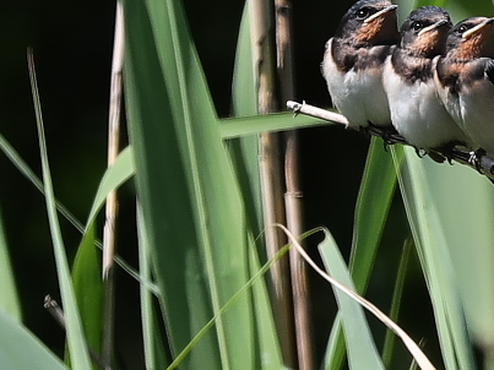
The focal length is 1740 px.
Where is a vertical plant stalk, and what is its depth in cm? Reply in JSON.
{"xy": [112, 194], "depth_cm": 101.0}
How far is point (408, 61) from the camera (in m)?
1.242
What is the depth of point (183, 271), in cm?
82.5
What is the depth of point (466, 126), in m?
1.205
